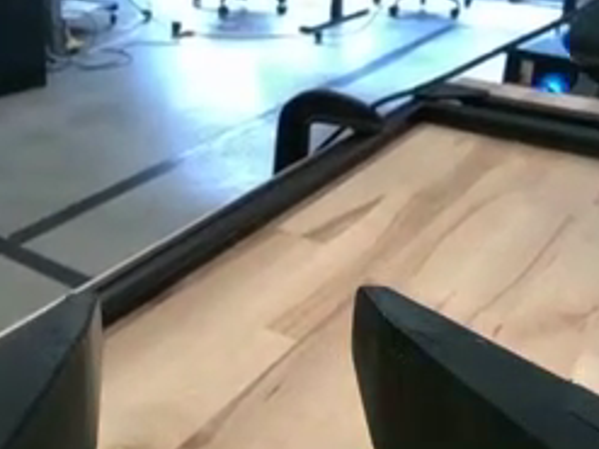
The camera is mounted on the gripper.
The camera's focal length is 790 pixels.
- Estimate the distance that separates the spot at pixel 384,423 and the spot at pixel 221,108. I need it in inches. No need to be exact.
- That's roughly 130 inches.
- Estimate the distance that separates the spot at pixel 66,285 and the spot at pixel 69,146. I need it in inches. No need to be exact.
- That's roughly 40 inches.
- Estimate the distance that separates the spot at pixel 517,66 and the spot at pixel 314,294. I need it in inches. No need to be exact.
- That's roughly 90 inches.
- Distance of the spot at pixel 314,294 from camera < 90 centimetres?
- Yep
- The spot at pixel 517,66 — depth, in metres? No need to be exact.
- 2.63 metres from the camera.
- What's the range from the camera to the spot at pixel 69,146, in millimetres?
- Approximately 2866 millimetres.
